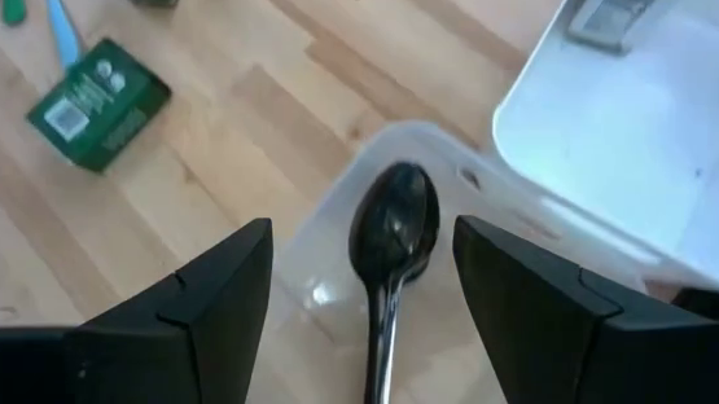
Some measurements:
1. To get the light blue utensil handle at [68, 42] closer to the gripper, should someone slide it right or left in the camera image?
A: right B: left
A
2. If every pixel's y is replaced by the image height minus y, which side of the spoon at [393, 236] does the light blue utensil handle at [68, 42] land on, left or right?
A: left B: right
A
3. If you moved straight from the lens to each object at the same pace, which trip, to the spoon at [393, 236] or the light blue utensil handle at [68, 42], would be quicker?
A: the spoon B: the light blue utensil handle
A
4. If pixel size alone were used to judge real size, would that method underestimate or overestimate the spoon at [393, 236] relative to the light blue utensil handle at [68, 42]?
A: underestimate B: overestimate
B
